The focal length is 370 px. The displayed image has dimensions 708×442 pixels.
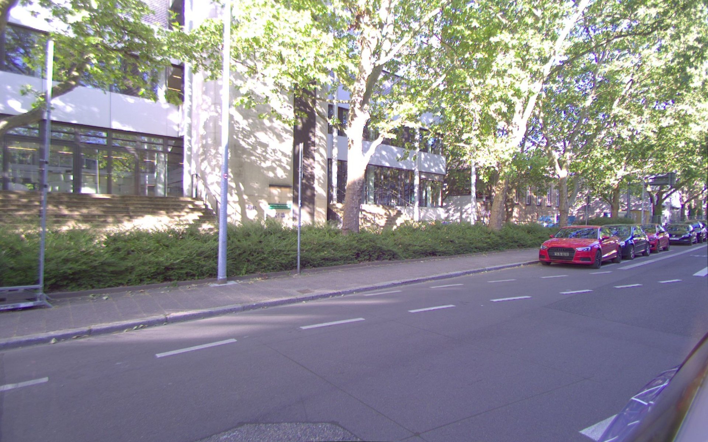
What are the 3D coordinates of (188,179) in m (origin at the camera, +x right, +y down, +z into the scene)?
(-7.14, -1.61, 16.22)

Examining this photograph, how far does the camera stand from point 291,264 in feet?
30.8

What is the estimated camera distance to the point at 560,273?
1077 centimetres

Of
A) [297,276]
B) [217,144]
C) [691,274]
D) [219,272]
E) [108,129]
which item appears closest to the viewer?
[219,272]

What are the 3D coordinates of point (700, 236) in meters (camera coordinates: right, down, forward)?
(24.61, 1.32, 25.67)

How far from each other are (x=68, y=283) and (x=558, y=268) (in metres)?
12.8

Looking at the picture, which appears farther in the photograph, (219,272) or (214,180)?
(214,180)

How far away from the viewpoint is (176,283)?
7529 mm

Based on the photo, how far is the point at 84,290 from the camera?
656cm

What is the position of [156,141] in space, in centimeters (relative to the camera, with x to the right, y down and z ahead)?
(-1009, -378, 1919)

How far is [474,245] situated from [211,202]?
11564 mm

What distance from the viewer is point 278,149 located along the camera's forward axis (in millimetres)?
18024

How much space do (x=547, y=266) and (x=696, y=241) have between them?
67.9ft

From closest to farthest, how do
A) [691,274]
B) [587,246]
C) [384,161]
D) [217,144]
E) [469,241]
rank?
[691,274] → [587,246] → [469,241] → [217,144] → [384,161]

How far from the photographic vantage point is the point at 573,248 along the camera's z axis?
12.1 metres

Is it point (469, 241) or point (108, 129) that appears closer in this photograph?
point (469, 241)

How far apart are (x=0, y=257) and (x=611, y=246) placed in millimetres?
16440

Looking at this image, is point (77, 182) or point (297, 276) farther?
point (77, 182)

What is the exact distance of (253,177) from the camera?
1718 cm

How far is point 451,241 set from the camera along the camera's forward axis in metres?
14.1

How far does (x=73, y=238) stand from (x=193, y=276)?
2390mm

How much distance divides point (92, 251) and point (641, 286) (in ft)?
38.4

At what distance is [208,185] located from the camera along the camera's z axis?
54.3 ft
